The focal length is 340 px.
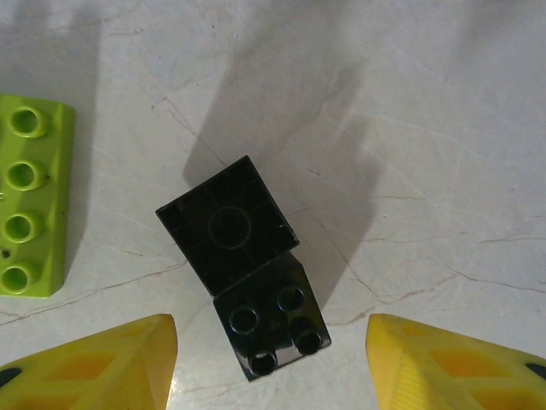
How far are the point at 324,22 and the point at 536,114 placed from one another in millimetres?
98

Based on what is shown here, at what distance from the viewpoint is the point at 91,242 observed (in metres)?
0.118

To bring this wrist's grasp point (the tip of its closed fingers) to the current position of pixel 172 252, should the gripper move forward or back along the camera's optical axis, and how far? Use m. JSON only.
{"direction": "forward", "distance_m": 0.029}

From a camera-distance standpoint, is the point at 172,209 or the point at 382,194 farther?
the point at 382,194

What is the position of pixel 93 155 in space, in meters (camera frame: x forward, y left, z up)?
(0.115, 0.060, 0.018)

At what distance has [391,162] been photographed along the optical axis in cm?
13.1

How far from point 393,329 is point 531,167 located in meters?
0.113

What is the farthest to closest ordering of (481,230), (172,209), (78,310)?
1. (481,230)
2. (78,310)
3. (172,209)

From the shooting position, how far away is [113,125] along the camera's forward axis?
0.115m

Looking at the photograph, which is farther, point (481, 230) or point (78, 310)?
point (481, 230)

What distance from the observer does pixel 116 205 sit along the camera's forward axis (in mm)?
118

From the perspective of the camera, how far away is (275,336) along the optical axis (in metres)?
0.109

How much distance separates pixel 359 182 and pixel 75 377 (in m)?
0.107

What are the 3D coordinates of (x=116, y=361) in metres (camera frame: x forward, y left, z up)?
(0.066, 0.030, -0.031)

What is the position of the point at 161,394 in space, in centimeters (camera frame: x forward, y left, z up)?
(8.2, 2.6, -4.6)

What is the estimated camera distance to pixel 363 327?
136mm

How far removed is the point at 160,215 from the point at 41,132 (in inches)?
1.76

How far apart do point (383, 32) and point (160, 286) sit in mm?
127

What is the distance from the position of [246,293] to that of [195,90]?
0.236ft

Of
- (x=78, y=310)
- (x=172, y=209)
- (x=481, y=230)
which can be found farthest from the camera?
(x=481, y=230)

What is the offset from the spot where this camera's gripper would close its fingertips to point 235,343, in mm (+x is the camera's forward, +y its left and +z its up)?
(14, 11, -9)

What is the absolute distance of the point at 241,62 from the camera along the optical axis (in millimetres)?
119

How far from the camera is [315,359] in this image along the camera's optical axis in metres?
0.135

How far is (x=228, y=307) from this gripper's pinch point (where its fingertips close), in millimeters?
19

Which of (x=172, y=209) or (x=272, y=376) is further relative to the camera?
(x=272, y=376)

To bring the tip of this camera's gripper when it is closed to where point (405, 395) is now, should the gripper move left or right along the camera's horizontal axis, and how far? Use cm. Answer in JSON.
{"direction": "right", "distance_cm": 2.8}

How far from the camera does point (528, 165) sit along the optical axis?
141mm
